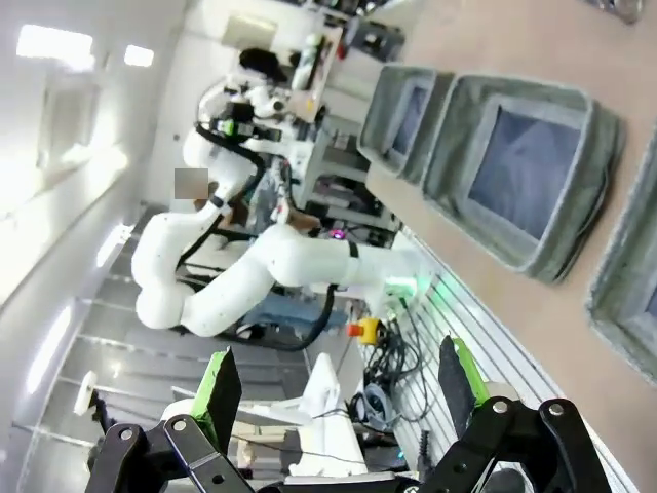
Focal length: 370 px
* **range the spot at (431, 286) to the spot at (362, 166) (cm):** 172
* **the spot at (66, 241) camera distance (cm):** 285
* **farther from camera (the spot at (500, 231) vs the spot at (199, 412)):** spot at (500, 231)
* **the spot at (362, 166) z distance from camera (cm):** 247
* **farther target (the spot at (285, 190), the spot at (431, 286)):** spot at (285, 190)
